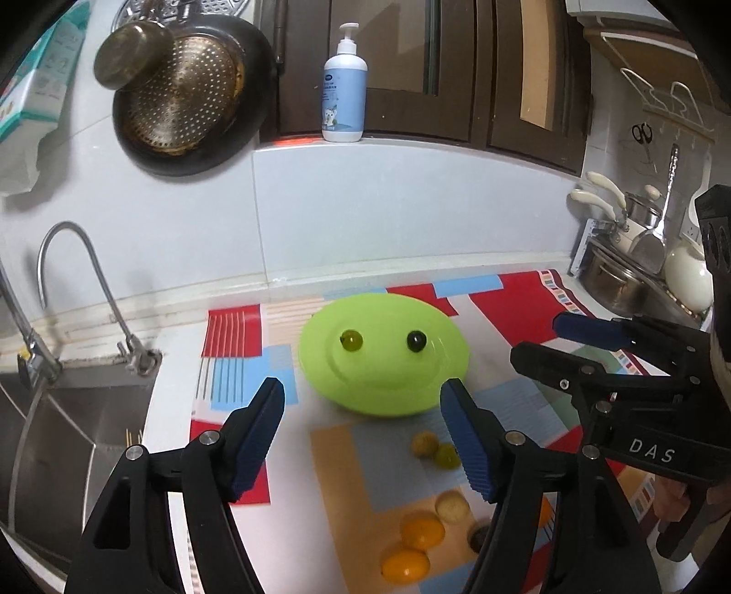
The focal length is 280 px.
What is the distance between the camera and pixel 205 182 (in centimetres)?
30.3

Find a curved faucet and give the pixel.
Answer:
(100, 275)

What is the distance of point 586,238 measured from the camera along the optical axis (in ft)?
1.651

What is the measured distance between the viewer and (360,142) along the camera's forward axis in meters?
0.343

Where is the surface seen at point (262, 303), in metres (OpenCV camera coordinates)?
(-0.156, -0.010, 0.417)

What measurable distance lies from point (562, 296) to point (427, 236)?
344 mm

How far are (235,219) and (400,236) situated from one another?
0.253 m

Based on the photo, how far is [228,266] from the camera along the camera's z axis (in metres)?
0.385

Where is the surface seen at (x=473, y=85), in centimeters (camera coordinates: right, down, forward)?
(20.0, -40.4, 35.4)

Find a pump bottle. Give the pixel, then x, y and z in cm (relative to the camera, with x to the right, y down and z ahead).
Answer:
(345, 87), at (-2.2, -28.9, 28.0)

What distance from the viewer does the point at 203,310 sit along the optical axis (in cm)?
39.6

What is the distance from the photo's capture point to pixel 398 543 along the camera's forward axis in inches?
7.01

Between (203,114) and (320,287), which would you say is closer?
(203,114)

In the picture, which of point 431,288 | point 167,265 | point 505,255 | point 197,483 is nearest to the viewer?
point 197,483

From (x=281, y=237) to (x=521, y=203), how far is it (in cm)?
43.9

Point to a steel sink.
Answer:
(69, 434)

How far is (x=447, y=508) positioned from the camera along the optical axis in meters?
0.188

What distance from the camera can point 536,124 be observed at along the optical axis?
423mm

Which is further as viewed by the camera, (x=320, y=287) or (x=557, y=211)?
(x=557, y=211)

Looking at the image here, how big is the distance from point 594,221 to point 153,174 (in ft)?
2.851
